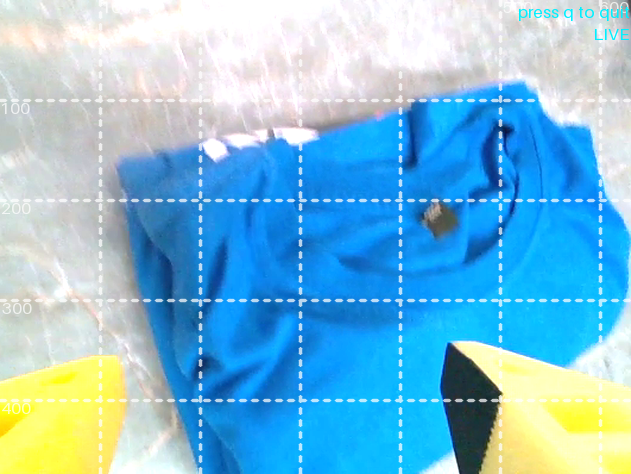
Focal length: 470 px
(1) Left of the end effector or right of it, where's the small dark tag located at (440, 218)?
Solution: right
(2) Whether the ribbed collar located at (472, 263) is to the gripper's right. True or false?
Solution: true
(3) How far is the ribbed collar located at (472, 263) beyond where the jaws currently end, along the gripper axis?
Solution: about 11 cm
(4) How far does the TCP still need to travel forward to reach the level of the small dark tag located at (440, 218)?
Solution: about 11 cm
